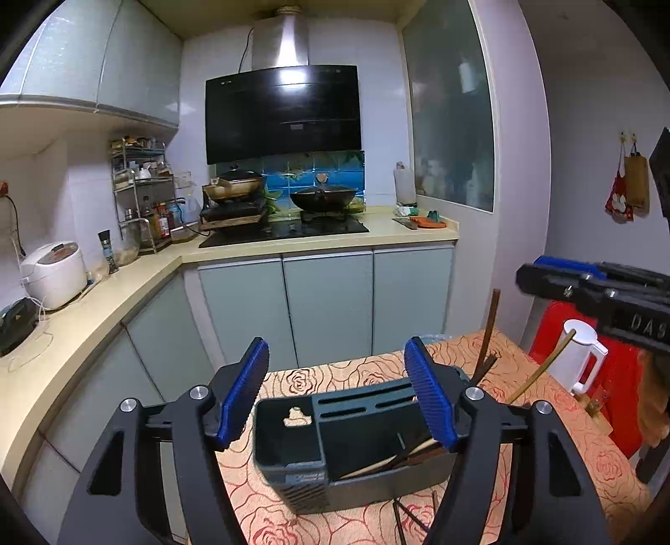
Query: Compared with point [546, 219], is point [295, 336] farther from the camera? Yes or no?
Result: Yes.
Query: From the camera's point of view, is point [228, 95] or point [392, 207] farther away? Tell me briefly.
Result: Point [392, 207] is the more distant one.
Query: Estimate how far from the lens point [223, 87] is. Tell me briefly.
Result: Roughly 101.5 centimetres.
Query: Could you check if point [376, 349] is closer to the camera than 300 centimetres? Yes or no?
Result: Yes.
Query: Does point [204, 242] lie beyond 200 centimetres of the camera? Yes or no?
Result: No.
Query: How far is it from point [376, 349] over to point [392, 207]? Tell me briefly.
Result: Around 85.0 centimetres, point to point.
